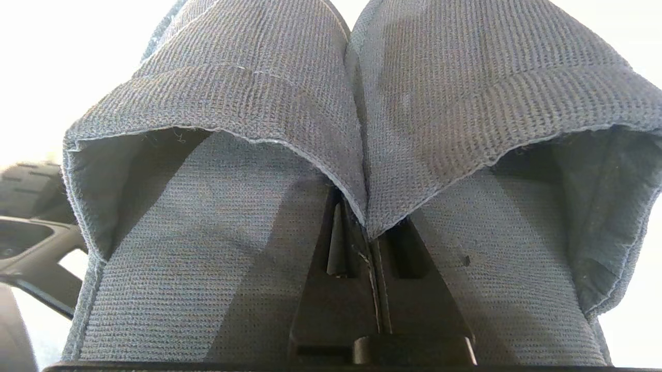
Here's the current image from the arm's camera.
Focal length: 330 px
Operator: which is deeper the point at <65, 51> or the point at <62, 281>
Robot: point at <65, 51>
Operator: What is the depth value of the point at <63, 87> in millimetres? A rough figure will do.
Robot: 419
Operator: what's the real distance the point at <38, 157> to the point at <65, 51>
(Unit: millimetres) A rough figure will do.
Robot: 152
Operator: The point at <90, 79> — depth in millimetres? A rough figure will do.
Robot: 416
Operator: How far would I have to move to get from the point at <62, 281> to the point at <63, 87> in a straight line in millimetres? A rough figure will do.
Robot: 295
